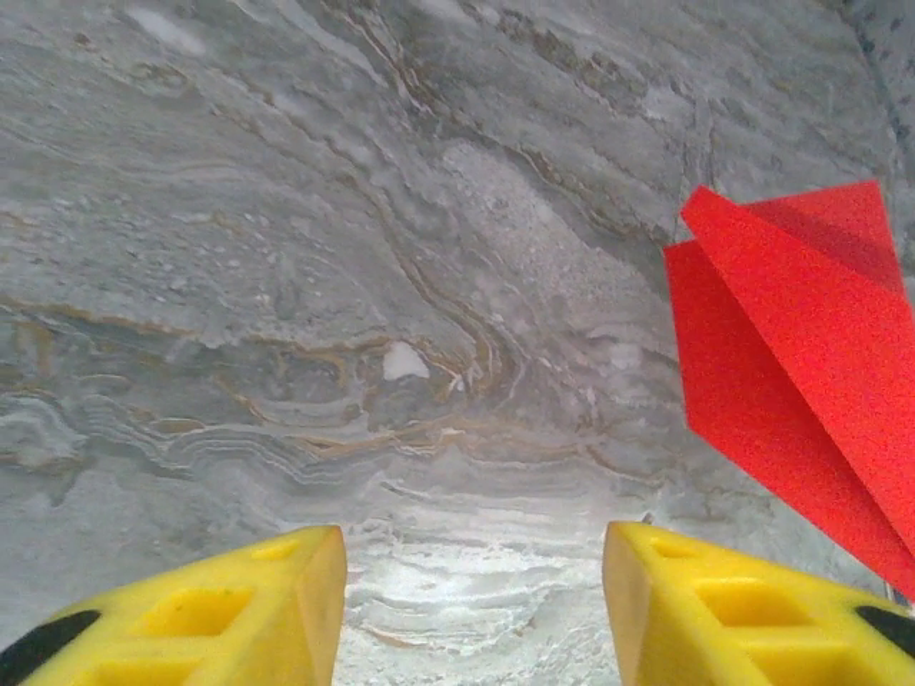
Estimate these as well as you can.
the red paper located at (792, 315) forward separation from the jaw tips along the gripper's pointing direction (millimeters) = 148
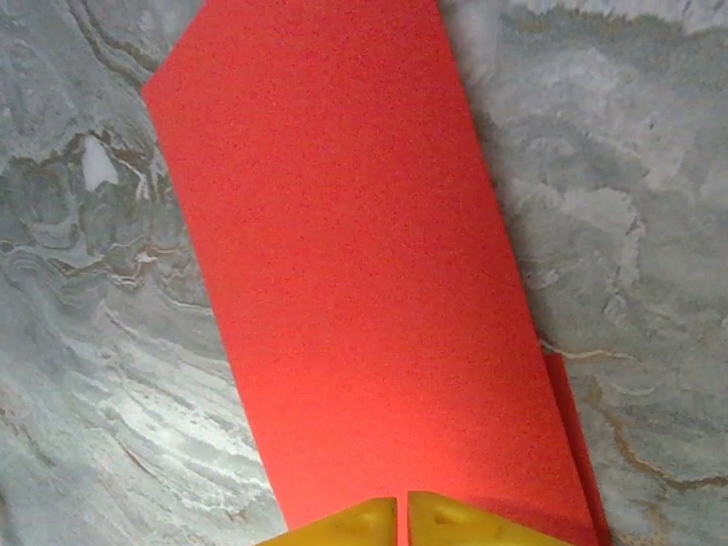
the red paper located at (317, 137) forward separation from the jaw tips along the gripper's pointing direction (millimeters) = 52
